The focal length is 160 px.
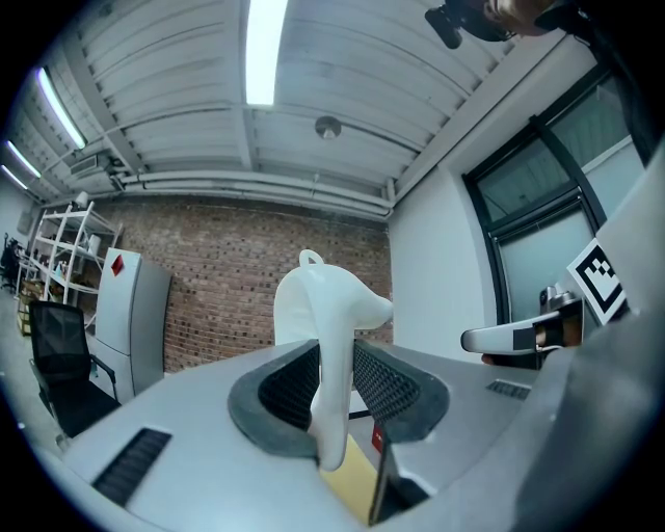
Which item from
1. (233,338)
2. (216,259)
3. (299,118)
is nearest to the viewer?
(299,118)

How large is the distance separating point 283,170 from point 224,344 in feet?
6.585

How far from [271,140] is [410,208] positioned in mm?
1712

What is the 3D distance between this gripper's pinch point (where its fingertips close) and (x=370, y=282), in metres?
1.801

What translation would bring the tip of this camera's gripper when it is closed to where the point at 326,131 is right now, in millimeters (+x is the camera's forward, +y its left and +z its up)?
(800, 73, 982)

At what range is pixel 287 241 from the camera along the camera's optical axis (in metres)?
1.694

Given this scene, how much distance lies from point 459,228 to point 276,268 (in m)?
1.744

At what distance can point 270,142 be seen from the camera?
132.5 centimetres

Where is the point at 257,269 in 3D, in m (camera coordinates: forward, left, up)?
(1.524, 0.816, -0.064)

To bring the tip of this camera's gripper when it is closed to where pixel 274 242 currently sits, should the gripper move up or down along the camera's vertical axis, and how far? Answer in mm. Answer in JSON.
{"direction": "up", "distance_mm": 283}

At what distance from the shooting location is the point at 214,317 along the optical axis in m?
1.272

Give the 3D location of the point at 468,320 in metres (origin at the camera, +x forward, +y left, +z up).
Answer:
(0.913, -0.967, -0.420)

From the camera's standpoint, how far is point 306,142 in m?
1.356

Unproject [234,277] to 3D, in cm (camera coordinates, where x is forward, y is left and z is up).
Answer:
(143.1, 103.4, -14.8)

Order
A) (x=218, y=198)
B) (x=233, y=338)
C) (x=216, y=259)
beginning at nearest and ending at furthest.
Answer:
1. (x=233, y=338)
2. (x=216, y=259)
3. (x=218, y=198)

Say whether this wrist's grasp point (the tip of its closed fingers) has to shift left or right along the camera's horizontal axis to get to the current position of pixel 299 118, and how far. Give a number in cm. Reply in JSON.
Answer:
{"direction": "left", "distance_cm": 33.5}

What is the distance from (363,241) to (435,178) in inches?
43.64

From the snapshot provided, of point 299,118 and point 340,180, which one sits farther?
point 340,180

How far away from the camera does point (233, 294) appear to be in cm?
138.9

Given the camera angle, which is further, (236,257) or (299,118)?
(236,257)

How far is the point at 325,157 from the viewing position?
5.036 ft

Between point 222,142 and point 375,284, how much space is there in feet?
7.837

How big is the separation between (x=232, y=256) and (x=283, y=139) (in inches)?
51.76

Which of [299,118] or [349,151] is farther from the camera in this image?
[349,151]

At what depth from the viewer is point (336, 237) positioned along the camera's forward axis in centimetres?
188.6

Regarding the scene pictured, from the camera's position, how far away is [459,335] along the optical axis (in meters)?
0.951

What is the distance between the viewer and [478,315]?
0.842m
